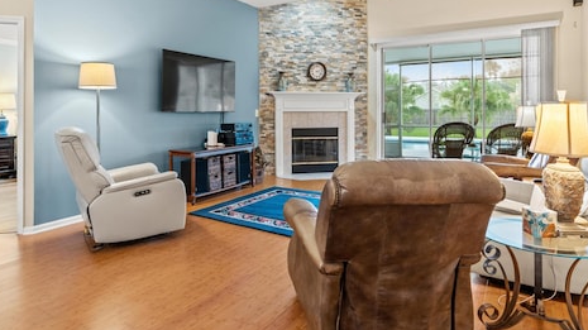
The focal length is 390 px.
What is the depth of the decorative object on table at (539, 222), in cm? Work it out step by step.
Edges: (522, 222), (556, 222)
Physical size ~ 17.8 cm
Apparent size = 556 - 522 = 34 px
Depth = focal length * physical size / apparent size = 390 * 17.8 / 34 = 204.2 cm
